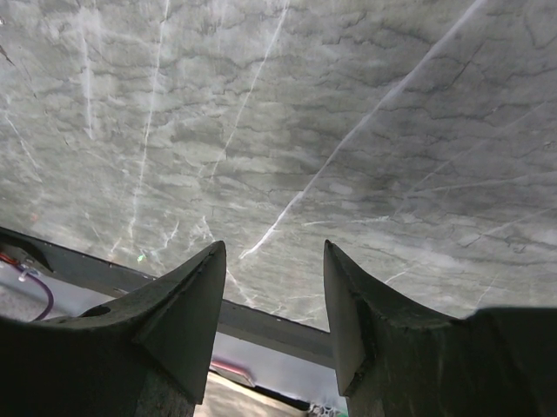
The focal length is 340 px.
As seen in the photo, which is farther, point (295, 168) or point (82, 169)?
point (82, 169)

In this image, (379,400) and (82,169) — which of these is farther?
(82,169)

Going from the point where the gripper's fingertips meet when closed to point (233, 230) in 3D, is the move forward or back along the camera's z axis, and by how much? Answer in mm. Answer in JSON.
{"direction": "forward", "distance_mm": 63}

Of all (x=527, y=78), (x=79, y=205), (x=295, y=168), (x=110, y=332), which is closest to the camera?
(x=110, y=332)

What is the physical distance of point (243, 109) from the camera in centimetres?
13.0

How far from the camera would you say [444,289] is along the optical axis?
0.192 metres

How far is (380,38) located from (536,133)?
0.184 feet

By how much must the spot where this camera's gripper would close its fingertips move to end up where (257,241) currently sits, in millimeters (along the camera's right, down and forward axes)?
(-12, 3, 65)

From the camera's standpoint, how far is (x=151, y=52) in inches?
4.79

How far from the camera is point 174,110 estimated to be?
0.142 metres

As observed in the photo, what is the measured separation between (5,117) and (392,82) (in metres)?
0.204

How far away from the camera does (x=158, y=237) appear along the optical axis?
25.7cm

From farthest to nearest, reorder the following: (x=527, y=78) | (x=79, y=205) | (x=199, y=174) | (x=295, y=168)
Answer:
(x=79, y=205) > (x=199, y=174) > (x=295, y=168) > (x=527, y=78)

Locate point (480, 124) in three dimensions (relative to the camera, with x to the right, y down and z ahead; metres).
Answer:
(0.061, -0.026, 0.106)

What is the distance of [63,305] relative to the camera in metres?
0.643

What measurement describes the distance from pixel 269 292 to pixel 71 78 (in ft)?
0.651

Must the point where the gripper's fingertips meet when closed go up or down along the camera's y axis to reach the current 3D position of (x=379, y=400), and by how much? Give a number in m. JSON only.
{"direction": "down", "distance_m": 0.020}

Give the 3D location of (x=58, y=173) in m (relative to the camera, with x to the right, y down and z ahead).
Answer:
(-0.149, -0.022, 0.222)

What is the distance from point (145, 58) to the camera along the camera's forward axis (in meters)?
0.125

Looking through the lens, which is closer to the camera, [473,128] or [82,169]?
[473,128]

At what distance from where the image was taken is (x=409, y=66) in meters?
0.098

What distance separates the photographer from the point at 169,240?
0.836ft

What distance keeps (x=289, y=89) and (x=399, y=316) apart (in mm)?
82

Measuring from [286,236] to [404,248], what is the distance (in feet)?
0.212

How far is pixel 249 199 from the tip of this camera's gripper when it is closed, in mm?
39

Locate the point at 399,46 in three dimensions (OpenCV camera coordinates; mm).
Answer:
(32, -45, 95)
